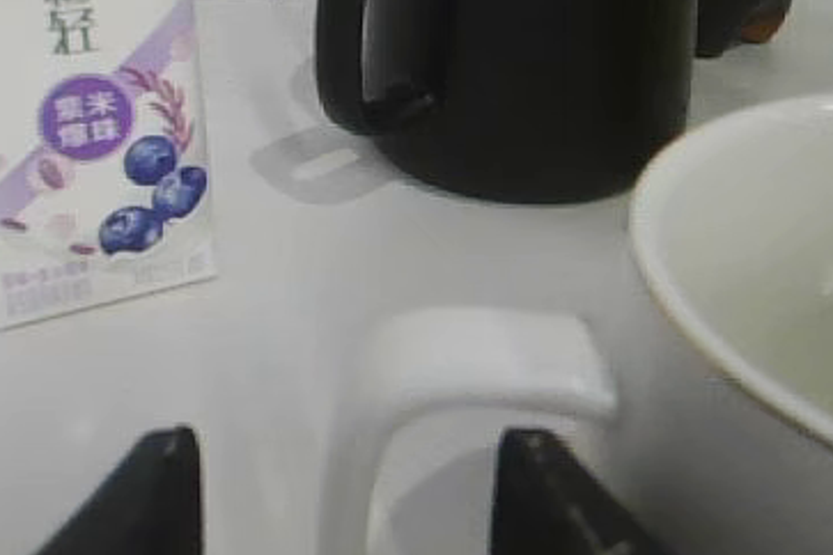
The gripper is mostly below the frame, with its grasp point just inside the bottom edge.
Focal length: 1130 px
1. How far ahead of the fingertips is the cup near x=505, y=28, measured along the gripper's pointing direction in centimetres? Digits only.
16.9
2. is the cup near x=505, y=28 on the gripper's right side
Yep
